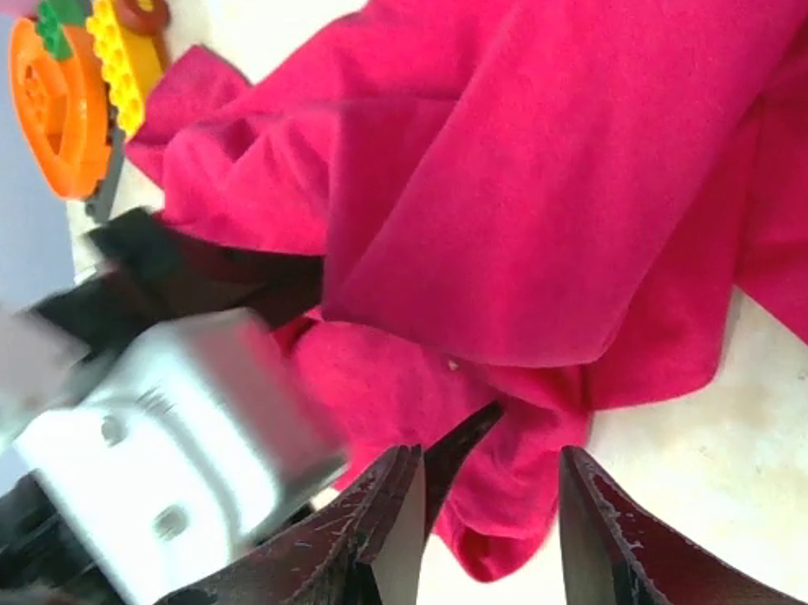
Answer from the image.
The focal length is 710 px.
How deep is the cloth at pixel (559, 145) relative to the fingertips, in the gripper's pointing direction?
0.088 metres
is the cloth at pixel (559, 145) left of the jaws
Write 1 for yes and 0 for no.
0
